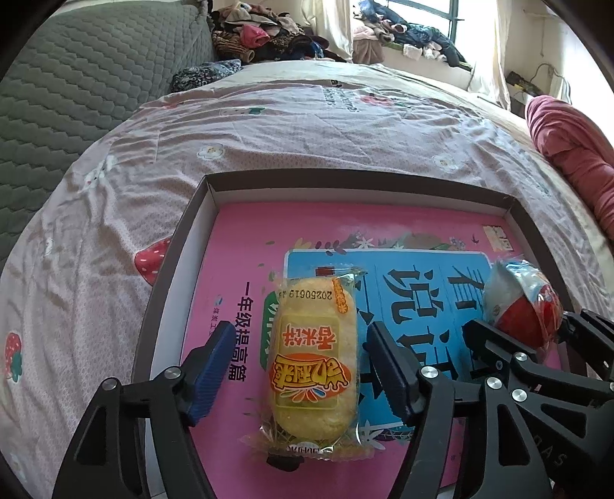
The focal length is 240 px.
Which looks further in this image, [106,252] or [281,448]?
[106,252]

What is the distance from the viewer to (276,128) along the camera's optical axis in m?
0.265

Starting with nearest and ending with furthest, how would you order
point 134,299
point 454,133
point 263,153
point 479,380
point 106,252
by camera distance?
point 479,380, point 134,299, point 106,252, point 263,153, point 454,133

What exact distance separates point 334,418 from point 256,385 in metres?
0.047

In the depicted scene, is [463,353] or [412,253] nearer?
[463,353]

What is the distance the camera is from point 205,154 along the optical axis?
0.234m

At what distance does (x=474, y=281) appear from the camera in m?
0.144

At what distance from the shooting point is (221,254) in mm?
159

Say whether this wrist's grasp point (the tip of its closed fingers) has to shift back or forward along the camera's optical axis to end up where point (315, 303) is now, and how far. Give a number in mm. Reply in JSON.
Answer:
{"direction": "back", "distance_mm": 22}

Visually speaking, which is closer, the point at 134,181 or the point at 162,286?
the point at 162,286

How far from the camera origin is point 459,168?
222 millimetres

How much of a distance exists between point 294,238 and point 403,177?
10.2 centimetres

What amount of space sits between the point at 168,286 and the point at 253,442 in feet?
0.323

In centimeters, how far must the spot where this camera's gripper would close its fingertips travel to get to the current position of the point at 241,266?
5.8

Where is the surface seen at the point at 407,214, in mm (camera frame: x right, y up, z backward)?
(86, 41, -181)

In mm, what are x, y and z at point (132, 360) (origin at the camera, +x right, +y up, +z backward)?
(-112, -64, -117)

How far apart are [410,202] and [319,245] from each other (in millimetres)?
91

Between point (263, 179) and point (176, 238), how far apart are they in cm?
8.1

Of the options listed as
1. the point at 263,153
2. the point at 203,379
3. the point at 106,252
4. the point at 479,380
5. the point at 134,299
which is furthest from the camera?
the point at 263,153

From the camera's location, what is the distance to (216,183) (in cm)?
17.3

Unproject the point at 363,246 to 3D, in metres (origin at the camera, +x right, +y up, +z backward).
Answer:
(0.042, 0.012, -0.164)

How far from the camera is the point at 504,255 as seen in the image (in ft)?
0.516

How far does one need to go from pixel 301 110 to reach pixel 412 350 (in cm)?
34.7

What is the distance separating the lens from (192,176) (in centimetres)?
21.5

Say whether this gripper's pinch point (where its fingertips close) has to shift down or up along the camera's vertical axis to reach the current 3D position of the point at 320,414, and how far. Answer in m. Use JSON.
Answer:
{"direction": "down", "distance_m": 0.027}

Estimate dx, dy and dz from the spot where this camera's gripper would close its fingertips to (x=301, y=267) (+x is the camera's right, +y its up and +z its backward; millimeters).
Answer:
(-1, 32, -23)

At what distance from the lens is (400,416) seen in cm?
6.3
